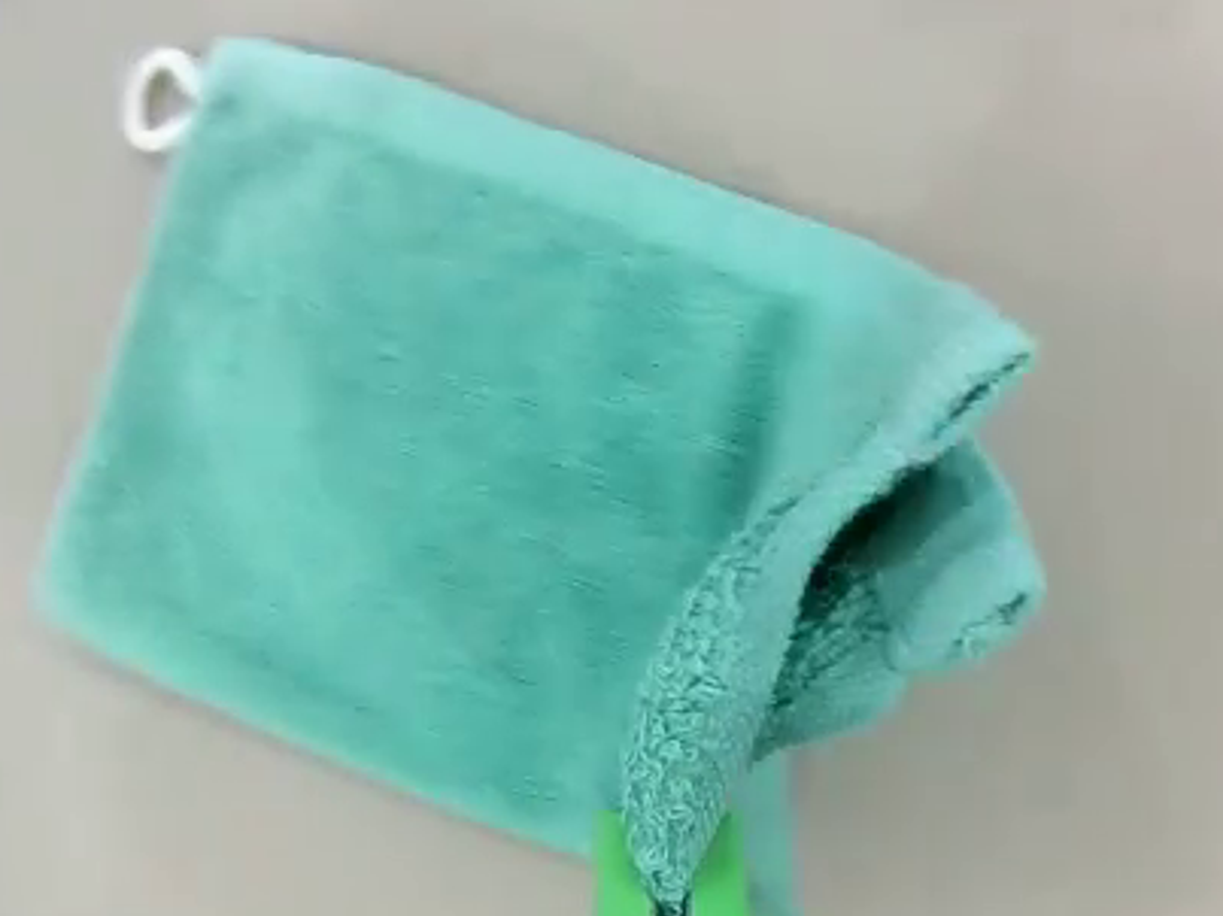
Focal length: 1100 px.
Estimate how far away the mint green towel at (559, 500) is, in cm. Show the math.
Physical size ~ 17.9 cm
Endpoints: (450, 807), (676, 176)
Apparent size = sqrt((676 - 450)**2 + (807 - 176)**2) = 670 px
Distance from the camera = focal length * physical size / apparent size = 1100 * 17.9 / 670 = 29.4 cm
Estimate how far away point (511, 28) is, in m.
0.266
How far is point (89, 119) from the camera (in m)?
0.264
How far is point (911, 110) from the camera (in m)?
0.273
